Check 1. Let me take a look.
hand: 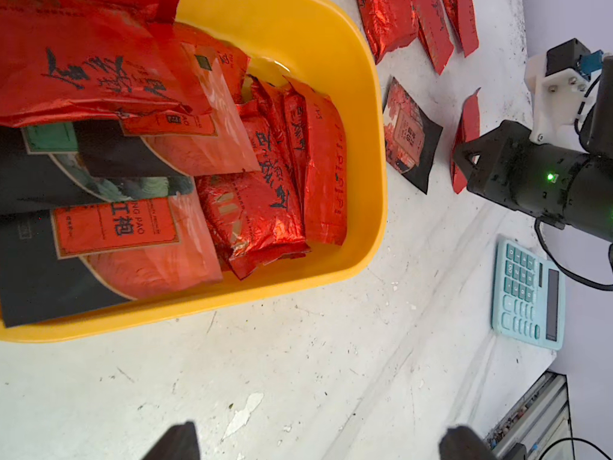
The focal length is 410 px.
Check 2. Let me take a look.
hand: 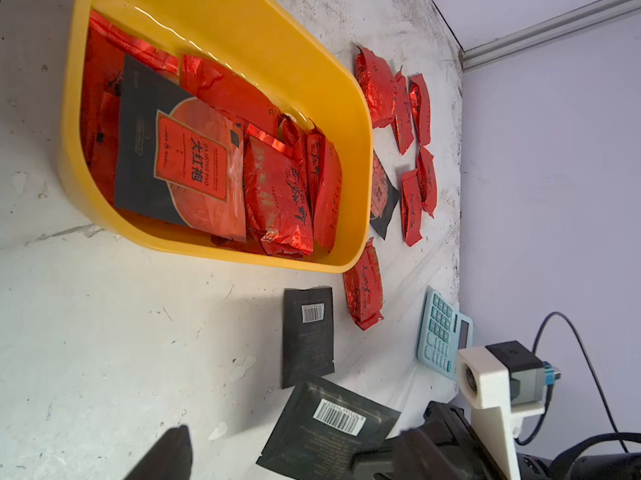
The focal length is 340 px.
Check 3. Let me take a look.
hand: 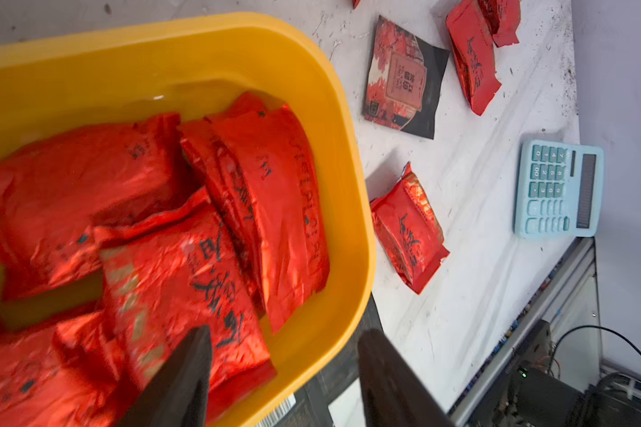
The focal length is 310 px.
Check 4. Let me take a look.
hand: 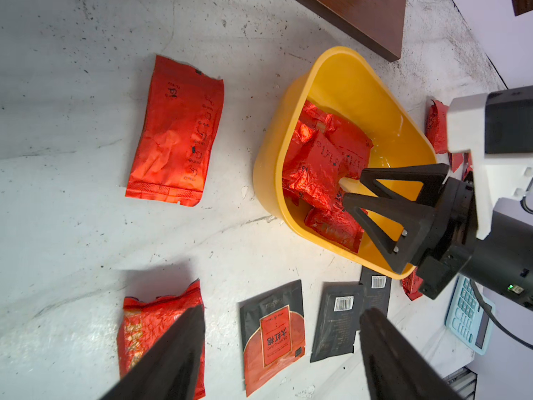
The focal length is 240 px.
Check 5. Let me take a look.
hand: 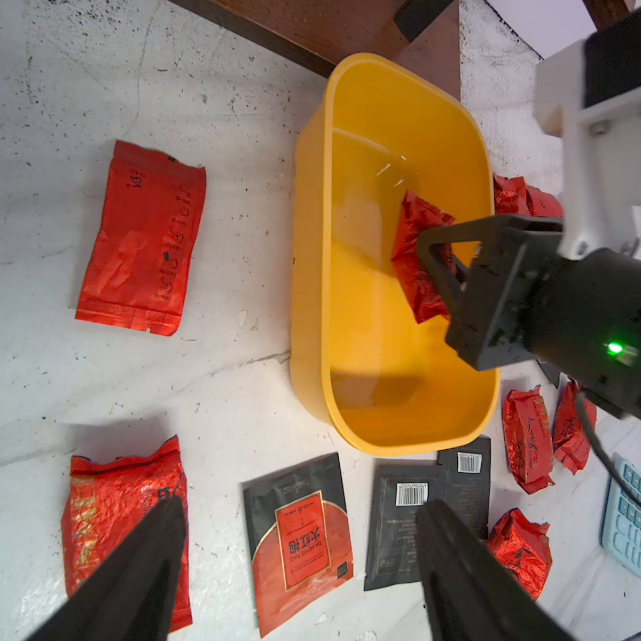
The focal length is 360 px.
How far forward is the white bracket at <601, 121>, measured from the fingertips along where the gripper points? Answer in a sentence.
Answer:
In the gripper's forward direction, the gap from the tips to the white bracket at <601, 121> measures 10.5cm.
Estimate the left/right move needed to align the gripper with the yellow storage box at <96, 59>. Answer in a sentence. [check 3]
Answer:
Seen from the wrist camera, the yellow storage box at <96, 59> is offset from the fingertips by 6.7cm left.
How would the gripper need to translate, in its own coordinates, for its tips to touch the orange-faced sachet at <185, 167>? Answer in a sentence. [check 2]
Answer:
The gripper-frame move from the fingertips to the orange-faced sachet at <185, 167> is 6.3cm left, 4.4cm up and 12.9cm forward.
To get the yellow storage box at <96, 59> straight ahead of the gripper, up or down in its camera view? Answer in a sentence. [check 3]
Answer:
In the wrist camera image, pointing straight at the yellow storage box at <96, 59> requires the gripper to move up.
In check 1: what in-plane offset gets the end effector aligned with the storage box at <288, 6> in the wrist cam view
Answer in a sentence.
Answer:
To center the storage box at <288, 6> on the tool axis, the gripper moves 2.2cm left and 8.5cm up.
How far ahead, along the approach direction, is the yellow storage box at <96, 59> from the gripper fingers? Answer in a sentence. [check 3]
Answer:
The forward offset of the yellow storage box at <96, 59> from the gripper's fingertips along the gripper's axis is 4.9cm.
